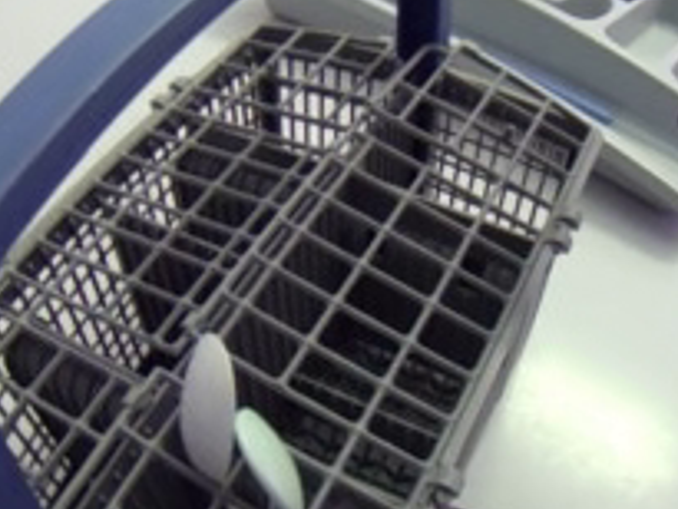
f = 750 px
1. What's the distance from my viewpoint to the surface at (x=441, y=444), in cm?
17.5 centimeters
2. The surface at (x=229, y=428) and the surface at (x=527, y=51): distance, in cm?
40.0 centimeters
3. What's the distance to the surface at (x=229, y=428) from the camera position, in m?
0.149 meters
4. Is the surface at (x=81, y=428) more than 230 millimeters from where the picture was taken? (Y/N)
N
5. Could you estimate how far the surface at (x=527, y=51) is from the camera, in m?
0.478 meters
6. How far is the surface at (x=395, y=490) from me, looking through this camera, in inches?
6.7 inches
